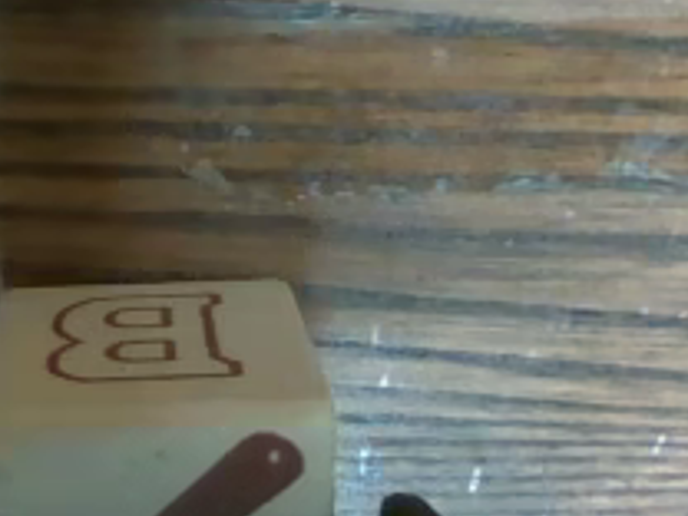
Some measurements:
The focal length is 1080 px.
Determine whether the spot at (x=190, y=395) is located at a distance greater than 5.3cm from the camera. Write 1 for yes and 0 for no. 1
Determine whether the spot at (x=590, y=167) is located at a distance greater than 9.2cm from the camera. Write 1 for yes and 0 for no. 1
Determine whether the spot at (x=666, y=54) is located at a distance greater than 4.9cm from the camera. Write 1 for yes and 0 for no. 1
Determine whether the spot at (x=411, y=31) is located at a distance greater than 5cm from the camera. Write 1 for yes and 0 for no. 1
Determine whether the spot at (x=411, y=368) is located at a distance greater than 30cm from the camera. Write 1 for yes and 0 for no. 0
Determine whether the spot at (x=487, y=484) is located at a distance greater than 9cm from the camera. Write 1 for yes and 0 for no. 1
